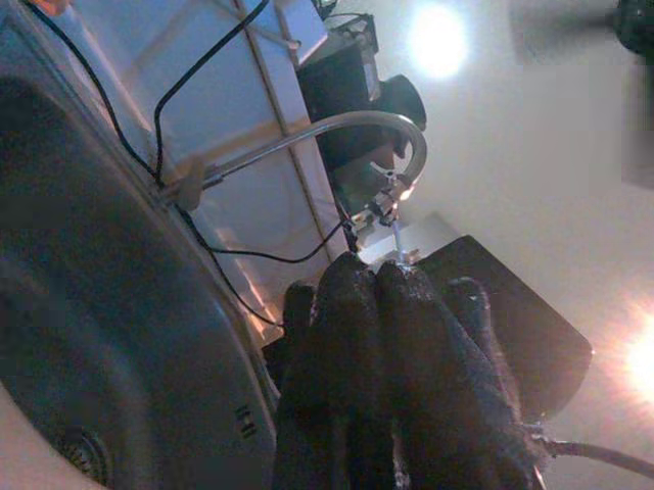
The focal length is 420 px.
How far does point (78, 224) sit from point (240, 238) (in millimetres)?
266

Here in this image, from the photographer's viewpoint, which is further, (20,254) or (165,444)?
(165,444)

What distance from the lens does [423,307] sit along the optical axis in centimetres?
7.2

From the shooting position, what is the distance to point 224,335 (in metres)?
0.585

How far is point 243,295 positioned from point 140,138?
1.115ft

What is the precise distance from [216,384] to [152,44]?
0.424 meters

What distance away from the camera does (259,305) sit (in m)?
0.771

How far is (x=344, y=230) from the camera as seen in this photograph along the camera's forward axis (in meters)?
0.715

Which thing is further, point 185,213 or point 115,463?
point 185,213

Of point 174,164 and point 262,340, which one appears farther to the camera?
point 262,340

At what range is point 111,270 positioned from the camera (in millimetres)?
484

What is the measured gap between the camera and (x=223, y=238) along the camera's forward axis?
2.143ft

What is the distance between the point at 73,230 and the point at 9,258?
6.1cm

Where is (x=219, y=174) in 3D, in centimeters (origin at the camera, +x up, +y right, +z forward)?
(9.1, -13.4, 50.5)

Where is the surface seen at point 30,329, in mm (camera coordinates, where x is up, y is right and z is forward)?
(-86, -316, 435)

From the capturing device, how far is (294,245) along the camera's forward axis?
2.376 ft

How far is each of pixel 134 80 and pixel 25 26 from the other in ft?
0.381

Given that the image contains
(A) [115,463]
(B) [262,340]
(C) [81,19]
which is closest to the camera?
(C) [81,19]

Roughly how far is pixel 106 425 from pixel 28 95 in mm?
378

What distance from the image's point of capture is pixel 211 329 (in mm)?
580

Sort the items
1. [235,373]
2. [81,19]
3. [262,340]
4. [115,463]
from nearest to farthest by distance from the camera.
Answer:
[81,19] → [115,463] → [235,373] → [262,340]

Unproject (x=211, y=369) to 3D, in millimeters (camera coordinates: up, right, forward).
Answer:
(-167, -162, 569)

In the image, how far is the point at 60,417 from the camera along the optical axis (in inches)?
17.20
